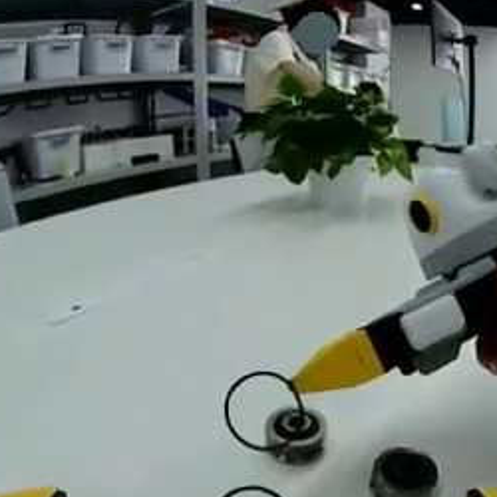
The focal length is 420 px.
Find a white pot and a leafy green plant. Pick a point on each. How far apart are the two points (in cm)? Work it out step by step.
White pot: at (338, 195), depth ≈ 91.1 cm
Leafy green plant: at (321, 132), depth ≈ 83.1 cm
Gap in the image plane ≈ 12.8 cm
Depth gap = 91.1 - 83.1 = 8.0 cm
Total distance = √(gap in the image plane² + depth gap²) = √(12.8² + 8.0²) = 15.1 cm
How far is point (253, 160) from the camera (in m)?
1.559
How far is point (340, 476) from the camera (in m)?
0.258
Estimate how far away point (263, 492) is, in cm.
24.6
